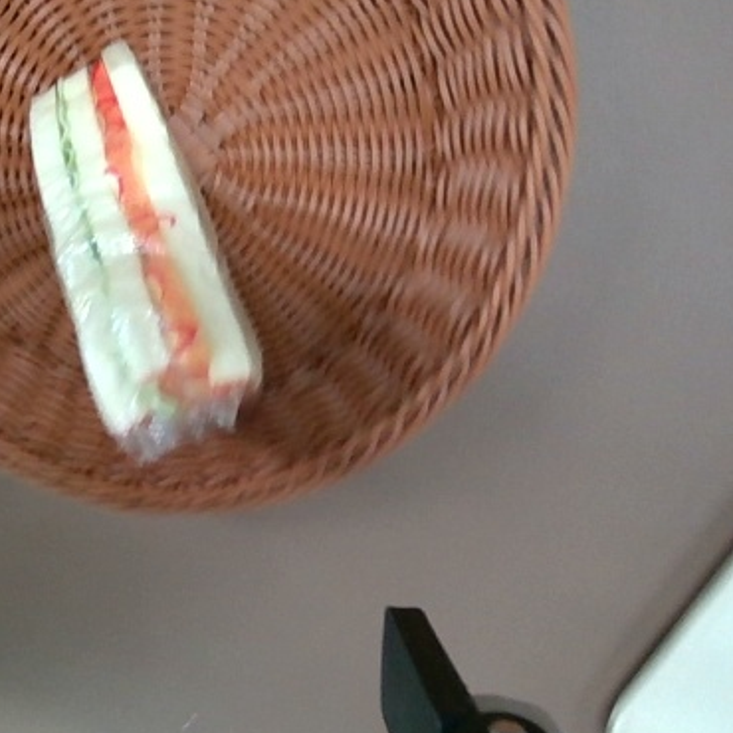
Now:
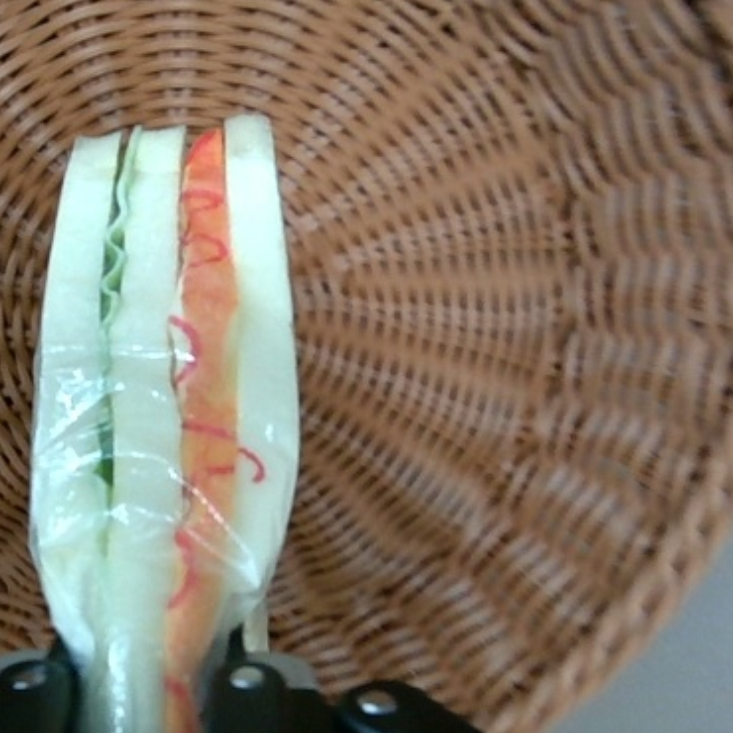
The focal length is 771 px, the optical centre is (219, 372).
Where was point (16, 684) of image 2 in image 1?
on the gripper
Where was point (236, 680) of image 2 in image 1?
on the gripper
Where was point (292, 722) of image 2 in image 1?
on the gripper
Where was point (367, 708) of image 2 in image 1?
on the gripper
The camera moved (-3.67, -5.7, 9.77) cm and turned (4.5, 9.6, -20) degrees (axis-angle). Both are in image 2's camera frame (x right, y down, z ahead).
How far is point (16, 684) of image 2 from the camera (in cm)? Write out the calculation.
Same point in image 1: it moves with the camera, so can't triangulate
Estimated depth: about 11.6 cm
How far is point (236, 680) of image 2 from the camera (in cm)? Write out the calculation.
Same point in image 1: it moves with the camera, so can't triangulate
Estimated depth: about 11.7 cm
